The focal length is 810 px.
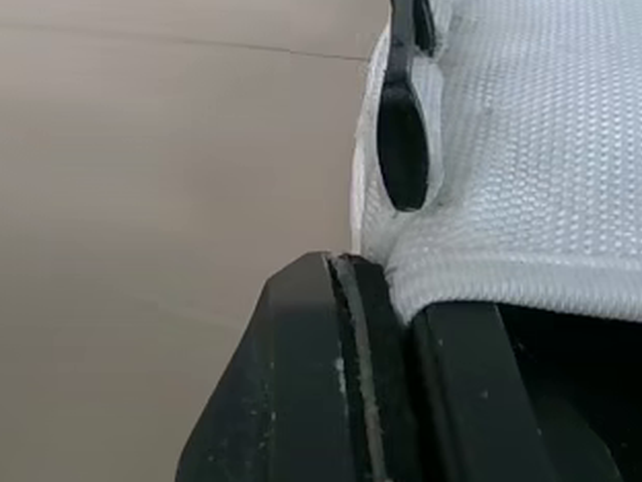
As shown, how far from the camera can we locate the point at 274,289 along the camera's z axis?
0.074m

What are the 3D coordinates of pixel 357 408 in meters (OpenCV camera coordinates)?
(0.003, 0.013, 0.063)

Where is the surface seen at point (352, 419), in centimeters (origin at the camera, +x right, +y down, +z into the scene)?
(0.2, 1.3, 6.2)

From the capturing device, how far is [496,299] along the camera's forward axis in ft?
0.239

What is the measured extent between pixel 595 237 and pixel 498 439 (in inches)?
1.02

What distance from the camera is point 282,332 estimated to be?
0.068 m

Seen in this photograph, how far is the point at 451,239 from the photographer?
0.254 feet

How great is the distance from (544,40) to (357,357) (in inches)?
2.48

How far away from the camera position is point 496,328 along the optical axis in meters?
0.069

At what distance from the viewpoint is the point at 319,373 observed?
0.065m

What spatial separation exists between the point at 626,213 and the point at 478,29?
44 millimetres

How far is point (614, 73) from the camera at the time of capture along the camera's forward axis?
0.103m

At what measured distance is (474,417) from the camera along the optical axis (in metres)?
0.062

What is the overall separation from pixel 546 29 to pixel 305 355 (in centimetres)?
6.9

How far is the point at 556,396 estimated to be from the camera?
0.067m

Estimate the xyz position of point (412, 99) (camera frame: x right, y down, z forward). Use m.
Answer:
(0.009, -0.014, 0.080)

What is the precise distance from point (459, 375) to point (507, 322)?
13 mm
